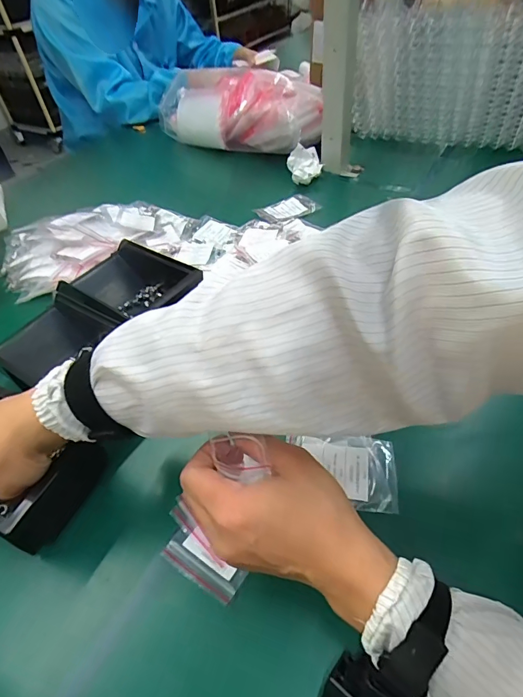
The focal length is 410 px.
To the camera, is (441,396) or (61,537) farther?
(61,537)

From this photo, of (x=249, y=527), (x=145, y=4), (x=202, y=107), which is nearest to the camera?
(x=249, y=527)

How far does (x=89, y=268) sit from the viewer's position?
57.6 cm

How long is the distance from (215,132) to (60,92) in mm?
621

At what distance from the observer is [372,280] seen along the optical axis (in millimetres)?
219

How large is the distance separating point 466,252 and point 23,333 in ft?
1.59

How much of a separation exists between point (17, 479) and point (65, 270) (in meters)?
0.37

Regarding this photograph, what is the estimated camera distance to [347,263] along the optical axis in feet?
0.74

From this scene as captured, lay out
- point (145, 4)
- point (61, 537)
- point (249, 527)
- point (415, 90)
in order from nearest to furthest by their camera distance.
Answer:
point (249, 527), point (61, 537), point (415, 90), point (145, 4)

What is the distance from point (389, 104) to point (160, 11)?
0.84m

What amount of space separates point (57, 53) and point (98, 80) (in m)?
0.15

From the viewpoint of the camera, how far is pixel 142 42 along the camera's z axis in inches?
44.33

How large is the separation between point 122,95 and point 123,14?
0.815ft

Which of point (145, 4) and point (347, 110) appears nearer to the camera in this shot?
point (347, 110)

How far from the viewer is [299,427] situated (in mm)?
246

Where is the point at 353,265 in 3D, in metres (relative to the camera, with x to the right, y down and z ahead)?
(0.051, -0.046, 0.224)

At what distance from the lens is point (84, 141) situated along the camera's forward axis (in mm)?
1183

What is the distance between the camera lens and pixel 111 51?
1024 mm

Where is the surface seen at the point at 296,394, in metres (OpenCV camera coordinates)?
(0.020, 0.027, 0.237)

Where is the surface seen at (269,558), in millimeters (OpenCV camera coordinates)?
(5, 134, 261)

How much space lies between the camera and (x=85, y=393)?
269 millimetres

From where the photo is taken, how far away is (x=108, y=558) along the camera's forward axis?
400 millimetres

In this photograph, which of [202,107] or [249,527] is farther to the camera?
[202,107]
